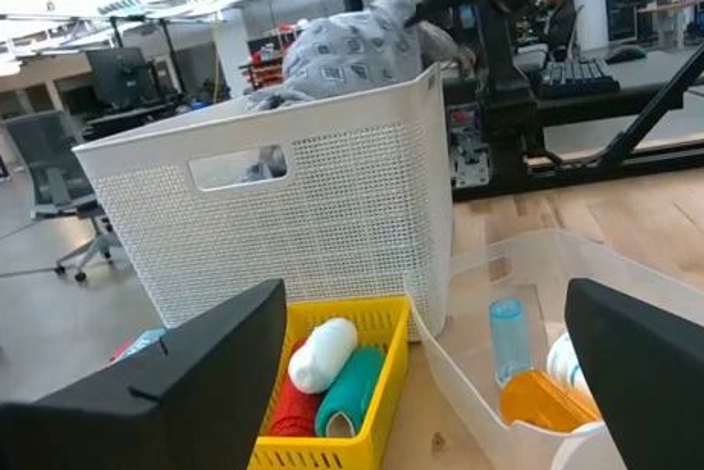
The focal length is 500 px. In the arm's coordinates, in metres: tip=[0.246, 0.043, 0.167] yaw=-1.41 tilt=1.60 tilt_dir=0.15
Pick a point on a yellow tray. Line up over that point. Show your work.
Yellow tray: at (337, 395)
Spot straight below the gripper: below the image
Error right in the image ≈ -0.072 m
Error up in the image ≈ 0.162 m
Image right, in the arm's axes = (cos(yaw), sin(yaw)) = (cos(-1.41), sin(-1.41)) = (0.160, -0.987)
Image up, in the arm's axes = (-sin(yaw), cos(yaw)) = (0.987, 0.160)
Move = error right · image right + error up · image up = -0.072 · (0.160, -0.987) + 0.162 · (0.987, 0.160) = (0.148, 0.097) m
Target = tip + move = (0.246, 0.043) + (0.148, 0.097) = (0.394, 0.140) m
Length of the move = √(0.148² + 0.097²) = 0.177 m
Already lined up (within 0.02 m)? 0.177 ≥ 0.02, so no
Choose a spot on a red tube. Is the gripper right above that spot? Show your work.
Red tube: at (291, 408)
Spot straight below the gripper: below the image
Error right in the image ≈ -0.106 m
Error up in the image ≈ 0.169 m
Image right, in the arm's axes = (cos(yaw), sin(yaw)) = (cos(-1.41), sin(-1.41)) = (0.160, -0.987)
Image up, in the arm's axes = (-sin(yaw), cos(yaw)) = (0.987, 0.160)
Move = error right · image right + error up · image up = -0.106 · (0.160, -0.987) + 0.169 · (0.987, 0.160) = (0.150, 0.132) m
Target = tip + move = (0.246, 0.043) + (0.150, 0.132) = (0.396, 0.175) m
Length of the move = √(0.150² + 0.132²) = 0.200 m
Lined up (within 0.02 m)? 0.200 ≥ 0.02, so no
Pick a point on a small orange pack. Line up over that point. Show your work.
Small orange pack: at (540, 392)
Spot straight below the gripper: below the image
Error right in the image ≈ 0.048 m
Error up in the image ≈ 0.133 m
Image right, in the arm's axes = (cos(yaw), sin(yaw)) = (cos(-1.41), sin(-1.41)) = (0.160, -0.987)
Image up, in the arm's axes = (-sin(yaw), cos(yaw)) = (0.987, 0.160)
Move = error right · image right + error up · image up = 0.048 · (0.160, -0.987) + 0.133 · (0.987, 0.160) = (0.139, -0.026) m
Target = tip + move = (0.246, 0.043) + (0.139, -0.026) = (0.385, 0.017) m
Length of the move = √(0.139² + (-0.026)²) = 0.141 m
Already lined up (within 0.02 m)? 0.141 ≥ 0.02, so no
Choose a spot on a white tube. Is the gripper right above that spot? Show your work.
White tube: at (320, 354)
Spot straight below the gripper: below the image
Error right in the image ≈ -0.083 m
Error up in the image ≈ 0.189 m
Image right, in the arm's axes = (cos(yaw), sin(yaw)) = (cos(-1.41), sin(-1.41)) = (0.160, -0.987)
Image up, in the arm's axes = (-sin(yaw), cos(yaw)) = (0.987, 0.160)
Move = error right · image right + error up · image up = -0.083 · (0.160, -0.987) + 0.189 · (0.987, 0.160) = (0.173, 0.112) m
Target = tip + move = (0.246, 0.043) + (0.173, 0.112) = (0.419, 0.155) m
Length of the move = √(0.173² + 0.112²) = 0.206 m
Lined up (within 0.02 m)? 0.206 ≥ 0.02, so no
